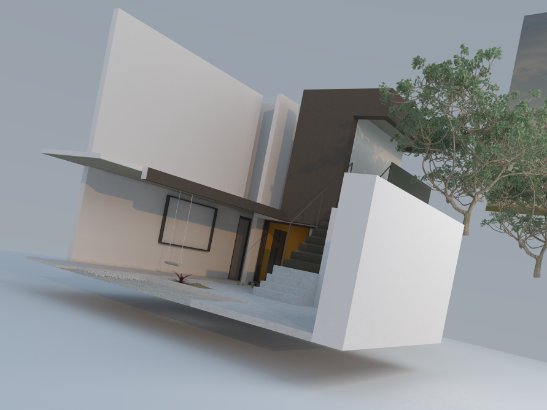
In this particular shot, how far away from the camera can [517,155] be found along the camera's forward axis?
440 inches

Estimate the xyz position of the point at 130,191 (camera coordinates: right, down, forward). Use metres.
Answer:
(-3.50, -0.33, 13.48)

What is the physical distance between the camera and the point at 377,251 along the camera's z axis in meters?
7.49

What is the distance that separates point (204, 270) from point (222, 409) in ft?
34.2

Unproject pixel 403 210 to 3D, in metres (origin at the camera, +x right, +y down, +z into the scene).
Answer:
(1.92, 0.08, 8.02)

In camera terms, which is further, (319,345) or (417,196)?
(417,196)

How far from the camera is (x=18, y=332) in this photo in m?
7.34

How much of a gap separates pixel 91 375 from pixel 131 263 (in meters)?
7.93

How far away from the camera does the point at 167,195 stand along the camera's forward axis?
1444 centimetres

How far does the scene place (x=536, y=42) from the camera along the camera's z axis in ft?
80.3

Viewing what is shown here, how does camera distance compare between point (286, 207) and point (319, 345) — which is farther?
point (286, 207)

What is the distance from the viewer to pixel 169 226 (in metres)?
14.6

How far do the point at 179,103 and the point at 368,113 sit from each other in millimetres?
4941

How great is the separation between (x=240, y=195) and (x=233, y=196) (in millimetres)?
3303

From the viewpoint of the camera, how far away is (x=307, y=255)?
1275cm

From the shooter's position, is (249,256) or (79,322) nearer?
(79,322)

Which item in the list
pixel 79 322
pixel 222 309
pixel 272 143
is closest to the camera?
pixel 222 309

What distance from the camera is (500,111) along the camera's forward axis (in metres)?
11.9

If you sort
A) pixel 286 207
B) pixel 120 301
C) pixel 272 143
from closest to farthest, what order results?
pixel 120 301, pixel 286 207, pixel 272 143

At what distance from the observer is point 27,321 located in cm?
814

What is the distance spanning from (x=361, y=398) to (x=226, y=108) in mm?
10622

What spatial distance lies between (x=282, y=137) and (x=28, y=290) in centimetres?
865

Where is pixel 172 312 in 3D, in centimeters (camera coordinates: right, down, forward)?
(-229, 242, 1216)
